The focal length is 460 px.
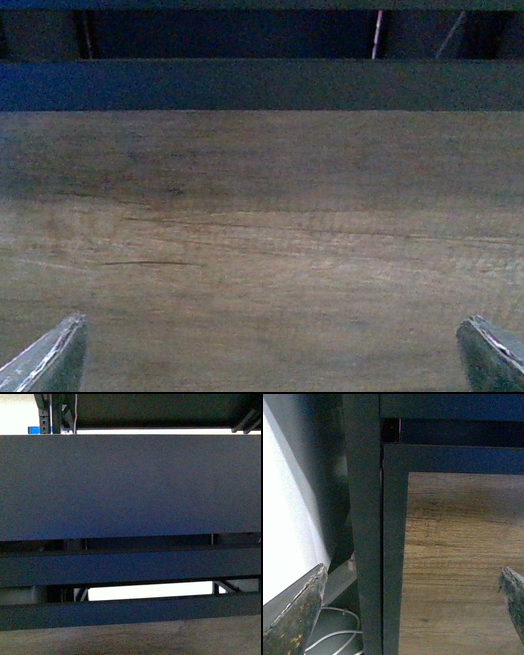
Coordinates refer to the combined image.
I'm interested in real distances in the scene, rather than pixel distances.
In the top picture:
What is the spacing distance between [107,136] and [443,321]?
0.277 meters

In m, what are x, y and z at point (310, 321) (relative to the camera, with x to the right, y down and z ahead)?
(0.037, 0.096, 0.341)

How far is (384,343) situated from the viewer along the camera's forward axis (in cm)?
35.2

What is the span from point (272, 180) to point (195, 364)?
0.548 ft

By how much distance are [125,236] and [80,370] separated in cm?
21.9

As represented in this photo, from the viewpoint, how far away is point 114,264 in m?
0.313

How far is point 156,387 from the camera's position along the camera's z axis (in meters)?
0.360

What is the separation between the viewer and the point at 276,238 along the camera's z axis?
0.312 meters

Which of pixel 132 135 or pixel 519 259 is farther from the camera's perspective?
pixel 519 259

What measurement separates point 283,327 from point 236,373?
2.35 inches

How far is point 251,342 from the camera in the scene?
347 mm

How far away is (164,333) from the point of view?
339 mm

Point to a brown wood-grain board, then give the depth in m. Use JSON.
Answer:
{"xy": [232, 226], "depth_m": 0.306}

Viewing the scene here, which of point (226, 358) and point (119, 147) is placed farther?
point (226, 358)

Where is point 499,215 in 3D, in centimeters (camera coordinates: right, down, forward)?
(16.0, 1.3, 31.5)

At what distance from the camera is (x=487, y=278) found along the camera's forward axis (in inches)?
13.15

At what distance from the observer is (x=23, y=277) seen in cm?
31.3
